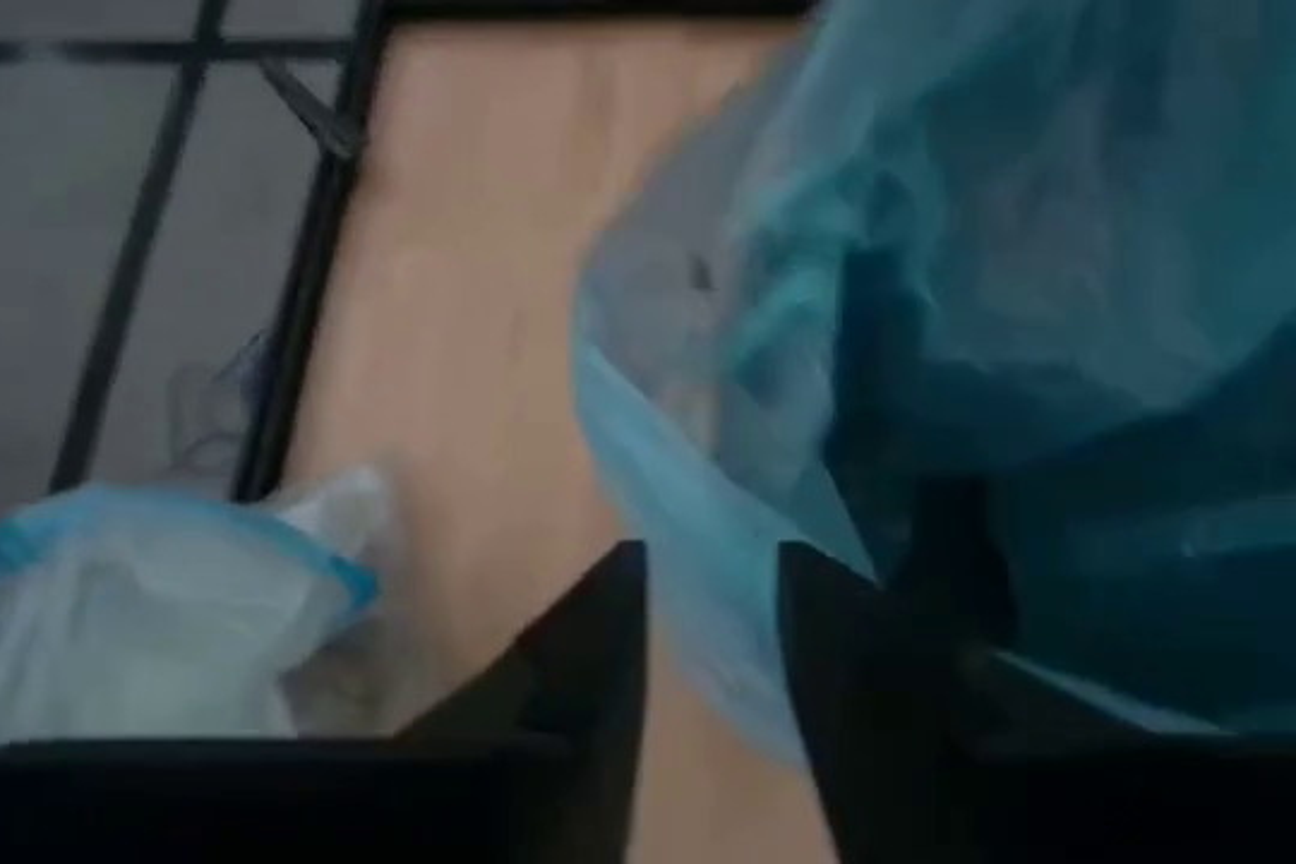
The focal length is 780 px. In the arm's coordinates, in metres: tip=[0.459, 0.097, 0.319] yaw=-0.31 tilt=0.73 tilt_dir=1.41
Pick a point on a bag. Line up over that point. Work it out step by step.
Bag: pixel (111, 620)
Going straight down, the gripper lands at: (749, 693)
Error right in the image ≈ -0.272 m
Error up in the image ≈ 0.025 m
Image right, in the arm's axes = (cos(yaw), sin(yaw)) = (cos(-0.31), sin(-0.31)) = (0.952, -0.305)
Image up, in the arm's axes = (-sin(yaw), cos(yaw)) = (0.305, 0.952)
Move = error right × image right + error up × image up = -0.272 × (0.952, -0.305) + 0.025 × (0.305, 0.952) = (-0.251, 0.107) m
New position = tip + move = (0.459, 0.097) + (-0.251, 0.107) = (0.208, 0.204) m
Length of the move = √((-0.251)² + 0.107²) = 0.273 m
Already lined up (within 0.02 m)? 0.273 ≥ 0.02, so no
